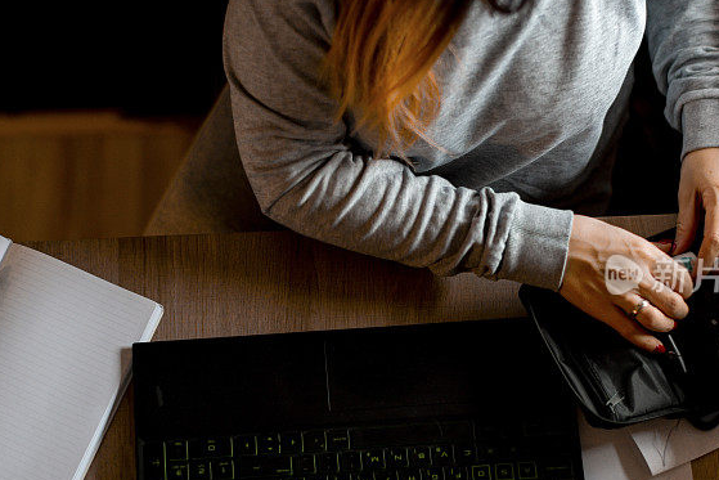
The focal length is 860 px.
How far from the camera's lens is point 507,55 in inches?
28.2

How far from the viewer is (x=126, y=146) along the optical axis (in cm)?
147

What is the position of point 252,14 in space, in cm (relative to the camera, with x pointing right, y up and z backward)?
(-8, 17, -66)

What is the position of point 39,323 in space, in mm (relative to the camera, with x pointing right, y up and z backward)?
(-286, -75, -771)

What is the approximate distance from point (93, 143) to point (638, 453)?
1.07 m

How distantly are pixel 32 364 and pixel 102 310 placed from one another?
8 cm

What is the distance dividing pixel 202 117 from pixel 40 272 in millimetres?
706

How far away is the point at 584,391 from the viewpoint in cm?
72

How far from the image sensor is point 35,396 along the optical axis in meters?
0.75

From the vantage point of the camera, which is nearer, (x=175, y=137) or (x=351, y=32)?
(x=351, y=32)

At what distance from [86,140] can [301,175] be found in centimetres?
84

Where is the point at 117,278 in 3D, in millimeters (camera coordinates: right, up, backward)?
(-222, -36, -792)

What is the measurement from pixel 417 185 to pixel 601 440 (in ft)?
0.91

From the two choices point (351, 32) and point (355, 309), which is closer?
point (351, 32)

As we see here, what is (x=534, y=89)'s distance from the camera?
76 cm

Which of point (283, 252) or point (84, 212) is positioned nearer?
point (283, 252)

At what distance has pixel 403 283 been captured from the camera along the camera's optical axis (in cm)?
79

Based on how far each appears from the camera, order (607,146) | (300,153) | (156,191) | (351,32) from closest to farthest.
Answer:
(351,32), (300,153), (607,146), (156,191)

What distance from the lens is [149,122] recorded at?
146 centimetres

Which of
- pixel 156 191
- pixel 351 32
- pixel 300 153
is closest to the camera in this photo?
pixel 351 32

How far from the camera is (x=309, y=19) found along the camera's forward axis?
64 centimetres

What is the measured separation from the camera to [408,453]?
2.38 ft

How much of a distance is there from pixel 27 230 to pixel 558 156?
954 millimetres
